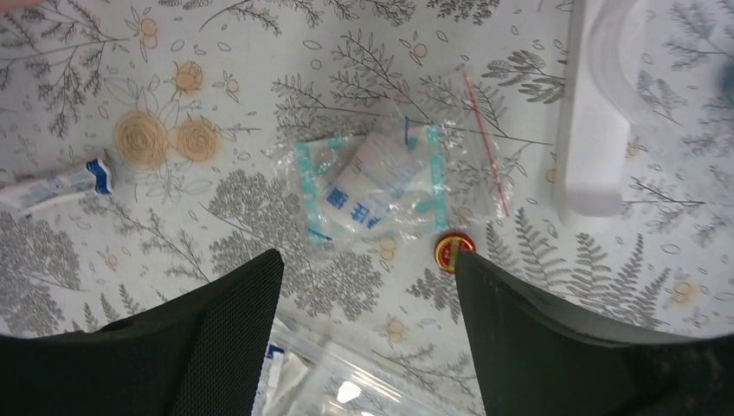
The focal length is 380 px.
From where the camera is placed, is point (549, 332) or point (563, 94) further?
point (563, 94)

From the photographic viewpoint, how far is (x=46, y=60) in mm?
245

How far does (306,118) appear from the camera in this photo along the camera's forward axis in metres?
0.232

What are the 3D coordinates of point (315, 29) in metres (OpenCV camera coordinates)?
(-0.033, -0.108, 0.220)

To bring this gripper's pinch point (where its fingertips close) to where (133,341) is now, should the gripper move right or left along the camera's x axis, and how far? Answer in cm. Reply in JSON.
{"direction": "left", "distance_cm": 3.8}

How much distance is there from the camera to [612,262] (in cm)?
22.8

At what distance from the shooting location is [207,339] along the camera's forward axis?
0.279 feet

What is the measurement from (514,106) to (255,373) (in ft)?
0.627

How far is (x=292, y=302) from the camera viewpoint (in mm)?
261

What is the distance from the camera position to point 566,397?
0.068 m

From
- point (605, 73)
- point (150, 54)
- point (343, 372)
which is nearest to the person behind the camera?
point (605, 73)

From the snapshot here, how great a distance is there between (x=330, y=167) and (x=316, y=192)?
19mm

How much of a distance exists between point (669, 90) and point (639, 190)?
0.184 ft

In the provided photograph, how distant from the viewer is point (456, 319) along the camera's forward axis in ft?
0.816

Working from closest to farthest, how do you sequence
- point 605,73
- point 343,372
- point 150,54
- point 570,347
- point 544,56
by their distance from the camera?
point 570,347 < point 605,73 < point 544,56 < point 150,54 < point 343,372

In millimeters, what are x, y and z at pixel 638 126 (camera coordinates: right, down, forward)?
(152, -48, 210)

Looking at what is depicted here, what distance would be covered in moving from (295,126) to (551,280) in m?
0.188

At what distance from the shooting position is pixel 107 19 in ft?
0.769

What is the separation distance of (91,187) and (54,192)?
2.9 centimetres

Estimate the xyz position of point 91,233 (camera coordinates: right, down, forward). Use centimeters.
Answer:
(-20.3, 1.5, 27.0)

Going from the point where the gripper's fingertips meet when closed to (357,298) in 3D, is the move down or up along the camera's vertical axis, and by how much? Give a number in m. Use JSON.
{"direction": "down", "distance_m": 0.040}

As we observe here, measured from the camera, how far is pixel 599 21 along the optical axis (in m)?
0.184

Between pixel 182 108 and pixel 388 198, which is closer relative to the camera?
pixel 388 198

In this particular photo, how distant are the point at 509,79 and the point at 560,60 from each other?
0.029m

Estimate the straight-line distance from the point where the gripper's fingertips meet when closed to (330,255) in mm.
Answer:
104

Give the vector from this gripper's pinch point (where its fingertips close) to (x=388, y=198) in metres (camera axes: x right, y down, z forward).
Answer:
(0.010, -0.026, 0.056)

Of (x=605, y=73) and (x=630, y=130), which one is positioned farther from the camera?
(x=630, y=130)
